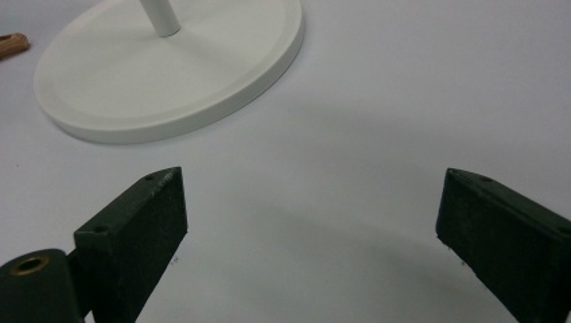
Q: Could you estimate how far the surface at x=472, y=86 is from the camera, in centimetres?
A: 15.9 cm.
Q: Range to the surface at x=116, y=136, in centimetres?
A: 16.8 cm.
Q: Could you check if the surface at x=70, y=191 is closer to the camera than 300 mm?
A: Yes.
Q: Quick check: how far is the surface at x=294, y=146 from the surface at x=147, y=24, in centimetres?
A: 17.4 cm.
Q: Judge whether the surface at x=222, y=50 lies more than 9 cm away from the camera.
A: Yes.
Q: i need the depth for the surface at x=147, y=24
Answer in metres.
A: 0.234 m.
